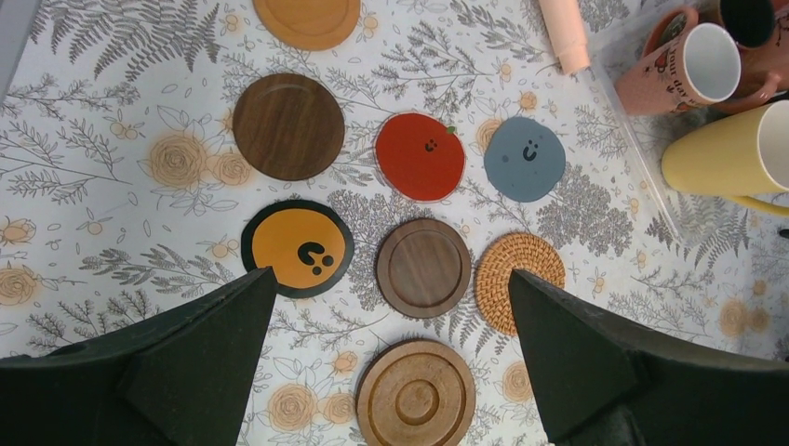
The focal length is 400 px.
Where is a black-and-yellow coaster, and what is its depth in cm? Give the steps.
Position in the image: (297, 239)
Edge pixels: (255, 215), (341, 276)
Apparent size = √((341 - 255)² + (276 - 215)²) = 105 px
True size ≈ 8.7 cm
Distance from the camera = focal length · true size / apparent size = 400 · 8.7 / 105 = 33.1 cm
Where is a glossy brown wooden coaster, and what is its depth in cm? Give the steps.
Position in the image: (422, 264)
Edge pixels: (389, 234), (457, 302)
Apparent size = √((457 - 389)² + (302 - 234)²) = 96 px
True size ≈ 8.9 cm
Distance from the camera = focal length · true size / apparent size = 400 · 8.9 / 96 = 37.1 cm
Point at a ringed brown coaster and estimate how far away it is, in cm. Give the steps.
Position in the image: (311, 23)
Edge pixels: (265, 25), (354, 25)
Apparent size = 354 - 265 = 89 px
True size ≈ 7.5 cm
Distance from the camera = focal length · true size / apparent size = 400 · 7.5 / 89 = 33.7 cm
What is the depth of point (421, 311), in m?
0.357
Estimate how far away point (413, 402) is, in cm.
35.3
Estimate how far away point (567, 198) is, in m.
0.408
